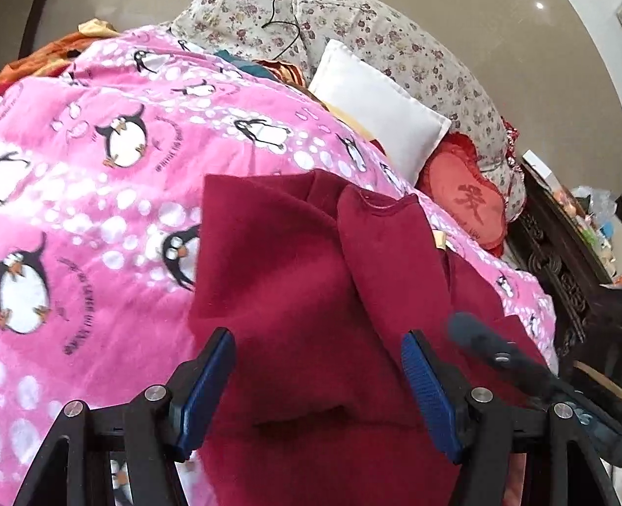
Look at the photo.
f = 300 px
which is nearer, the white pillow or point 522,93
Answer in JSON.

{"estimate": "white pillow"}

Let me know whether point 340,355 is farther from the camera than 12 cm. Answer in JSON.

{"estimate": true}

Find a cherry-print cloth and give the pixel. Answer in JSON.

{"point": null}

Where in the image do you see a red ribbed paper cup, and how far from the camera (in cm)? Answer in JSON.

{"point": null, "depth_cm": null}

